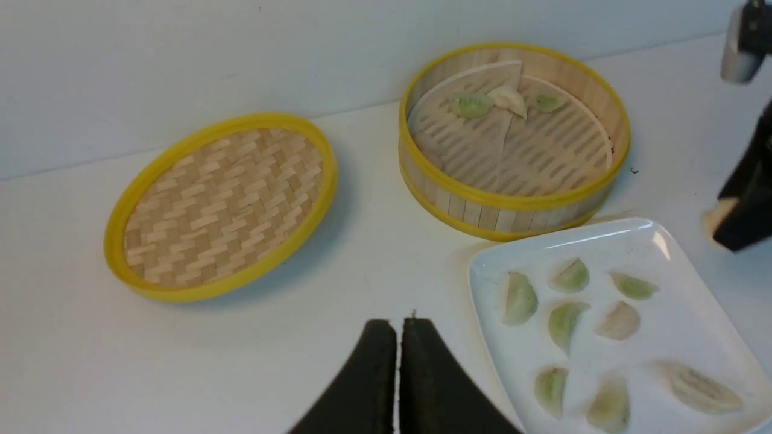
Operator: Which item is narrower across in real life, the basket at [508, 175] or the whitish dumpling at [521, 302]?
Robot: the whitish dumpling
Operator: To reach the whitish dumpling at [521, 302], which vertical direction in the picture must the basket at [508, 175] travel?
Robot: down
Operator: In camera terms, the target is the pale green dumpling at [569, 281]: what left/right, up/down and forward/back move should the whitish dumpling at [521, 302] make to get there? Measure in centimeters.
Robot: right: 5.3 cm, then up: 1.9 cm, then forward: 1.7 cm
